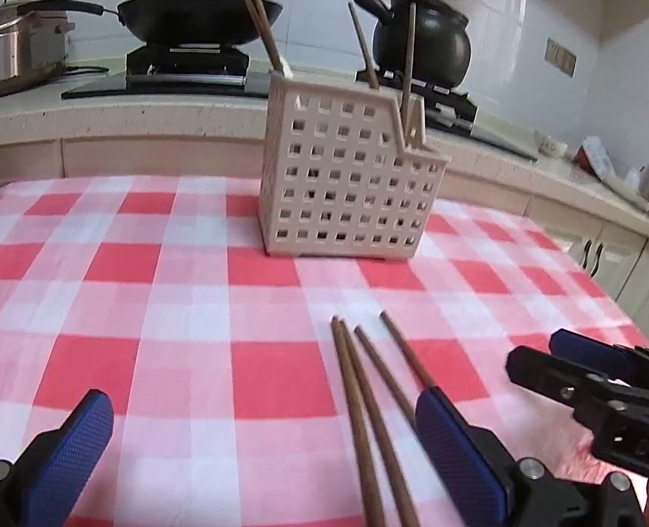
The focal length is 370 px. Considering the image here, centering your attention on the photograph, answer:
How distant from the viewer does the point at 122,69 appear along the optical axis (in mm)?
741

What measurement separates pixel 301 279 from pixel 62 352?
18.3 cm

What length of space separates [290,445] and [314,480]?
22 millimetres

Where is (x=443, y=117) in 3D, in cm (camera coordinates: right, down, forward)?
(24.6, -29.1, 67.6)

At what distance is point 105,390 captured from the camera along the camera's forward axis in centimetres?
16.4

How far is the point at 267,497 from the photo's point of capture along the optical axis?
0.140 m

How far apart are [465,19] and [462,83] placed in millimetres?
449

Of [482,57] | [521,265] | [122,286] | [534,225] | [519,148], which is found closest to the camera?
[122,286]

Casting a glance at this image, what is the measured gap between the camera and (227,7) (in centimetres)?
46.8

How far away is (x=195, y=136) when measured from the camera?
39.3 centimetres

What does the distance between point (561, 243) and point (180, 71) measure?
0.807 metres

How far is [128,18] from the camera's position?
1.513 ft

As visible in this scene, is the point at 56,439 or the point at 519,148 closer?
the point at 56,439

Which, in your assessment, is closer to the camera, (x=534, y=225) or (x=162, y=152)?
(x=162, y=152)

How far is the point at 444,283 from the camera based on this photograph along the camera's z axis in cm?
33.3

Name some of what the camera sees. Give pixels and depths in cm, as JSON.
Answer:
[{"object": "white basket", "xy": [347, 174], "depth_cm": 28.1}, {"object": "worktop", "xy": [171, 363], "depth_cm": 19.2}]

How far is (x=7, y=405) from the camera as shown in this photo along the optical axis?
132 mm

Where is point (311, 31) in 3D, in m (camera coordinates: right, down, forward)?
(-0.009, -0.626, 0.856)
